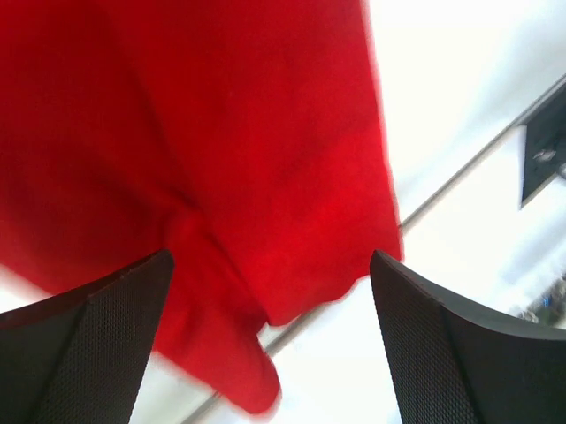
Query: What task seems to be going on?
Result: Handling a red cloth
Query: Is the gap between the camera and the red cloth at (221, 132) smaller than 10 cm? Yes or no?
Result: no
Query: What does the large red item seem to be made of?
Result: Fabric
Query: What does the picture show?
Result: A blurry close-up of a red cloth hanging in front of a white surface, with two dark gripper fingers at the bottom edge.
